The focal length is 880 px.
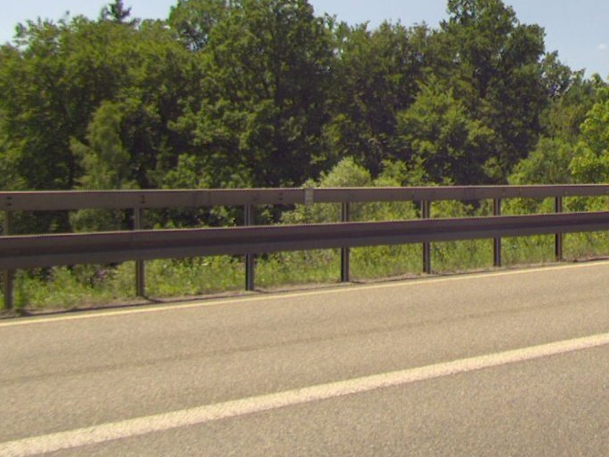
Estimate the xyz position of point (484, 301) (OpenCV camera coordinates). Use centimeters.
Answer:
(190, 75, 919)

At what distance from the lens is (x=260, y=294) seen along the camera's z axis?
10.4 metres

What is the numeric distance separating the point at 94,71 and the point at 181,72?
603cm

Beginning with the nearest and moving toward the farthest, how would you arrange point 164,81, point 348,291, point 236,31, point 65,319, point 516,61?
1. point 65,319
2. point 348,291
3. point 236,31
4. point 164,81
5. point 516,61

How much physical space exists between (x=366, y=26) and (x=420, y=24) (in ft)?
15.4

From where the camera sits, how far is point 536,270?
11.7 metres

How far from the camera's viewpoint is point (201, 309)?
9.15 metres

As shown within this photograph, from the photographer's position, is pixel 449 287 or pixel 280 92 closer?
pixel 449 287

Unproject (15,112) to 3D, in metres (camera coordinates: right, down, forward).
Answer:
(-19.18, -7.72, 64.06)

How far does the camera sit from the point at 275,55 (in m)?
58.3

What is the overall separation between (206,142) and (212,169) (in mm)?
1596

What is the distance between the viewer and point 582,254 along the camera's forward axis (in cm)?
1387

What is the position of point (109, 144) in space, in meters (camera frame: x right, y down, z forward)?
(-11.46, -4.96, 56.03)

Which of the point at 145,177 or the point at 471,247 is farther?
the point at 145,177

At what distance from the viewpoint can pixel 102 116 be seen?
183 feet

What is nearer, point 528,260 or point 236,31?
point 528,260

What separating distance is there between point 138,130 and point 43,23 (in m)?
11.3

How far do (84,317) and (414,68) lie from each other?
6509 centimetres

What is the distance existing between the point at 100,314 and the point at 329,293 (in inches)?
94.8

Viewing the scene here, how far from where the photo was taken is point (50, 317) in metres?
8.89

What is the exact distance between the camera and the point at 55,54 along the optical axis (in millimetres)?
64635

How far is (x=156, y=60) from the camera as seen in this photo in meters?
63.2

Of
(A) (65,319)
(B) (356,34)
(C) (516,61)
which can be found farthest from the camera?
(C) (516,61)
